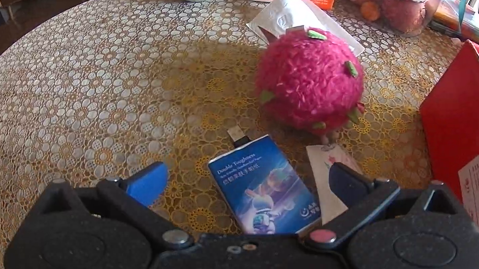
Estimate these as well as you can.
In image coordinates, must the pink plush ball at <308, 78> move up or down to reach the blue tissue pack at <265, 187>? Return JSON.
Answer: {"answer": "down"}
is a 4 centimetres opening between the fingers wide enough for the pink plush ball at <308, 78>? Return JSON.
Answer: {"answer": false}
